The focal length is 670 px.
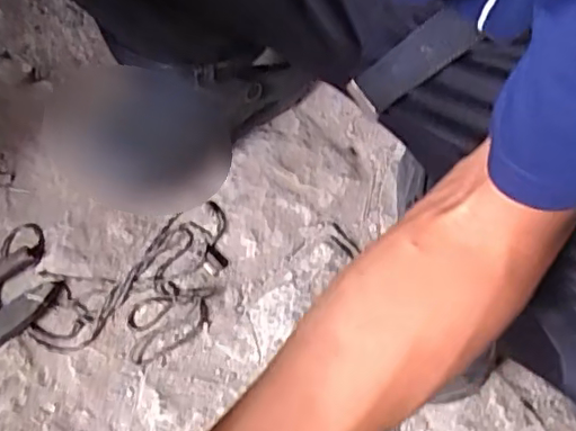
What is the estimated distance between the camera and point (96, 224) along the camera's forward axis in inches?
27.81

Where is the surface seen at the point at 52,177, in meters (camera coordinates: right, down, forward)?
(-0.253, -0.041, 0.711)

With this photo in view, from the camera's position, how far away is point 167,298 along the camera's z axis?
26.99 inches

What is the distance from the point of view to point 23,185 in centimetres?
71.4

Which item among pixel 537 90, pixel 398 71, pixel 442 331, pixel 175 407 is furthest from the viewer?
pixel 175 407

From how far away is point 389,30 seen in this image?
45.5cm

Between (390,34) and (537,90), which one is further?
(390,34)

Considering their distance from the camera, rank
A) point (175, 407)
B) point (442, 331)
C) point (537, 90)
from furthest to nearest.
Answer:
point (175, 407) → point (442, 331) → point (537, 90)

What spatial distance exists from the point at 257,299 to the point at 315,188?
13.2 centimetres

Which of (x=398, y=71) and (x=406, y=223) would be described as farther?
(x=398, y=71)

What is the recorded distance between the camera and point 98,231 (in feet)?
2.31

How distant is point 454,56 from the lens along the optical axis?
1.403 ft

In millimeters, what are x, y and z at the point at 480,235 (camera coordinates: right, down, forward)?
(91, 10, 320)

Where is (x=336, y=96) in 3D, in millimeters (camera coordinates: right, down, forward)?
(54, -134, 756)

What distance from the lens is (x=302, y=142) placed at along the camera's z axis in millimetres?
730

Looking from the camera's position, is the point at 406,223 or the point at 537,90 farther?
the point at 406,223

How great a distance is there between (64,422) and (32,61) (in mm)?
389

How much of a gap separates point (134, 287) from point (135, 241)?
0.05 metres

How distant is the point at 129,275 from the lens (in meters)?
0.69

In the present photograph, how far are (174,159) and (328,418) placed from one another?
0.46m

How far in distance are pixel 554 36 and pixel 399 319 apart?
0.468ft

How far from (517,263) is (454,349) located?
0.05 m

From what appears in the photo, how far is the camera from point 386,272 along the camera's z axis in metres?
0.33
